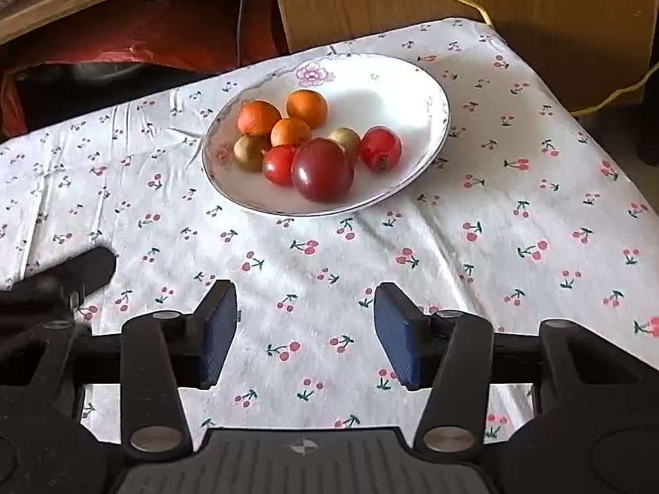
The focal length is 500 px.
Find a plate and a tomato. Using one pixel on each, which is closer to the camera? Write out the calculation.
Plate: pixel (369, 91), depth ≈ 41.0 cm
Tomato: pixel (321, 163), depth ≈ 31.6 cm
Comparison: 31.6 < 41.0
Closer to the camera: tomato
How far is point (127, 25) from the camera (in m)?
0.542
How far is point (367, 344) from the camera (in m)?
0.262
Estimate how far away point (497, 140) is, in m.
0.352
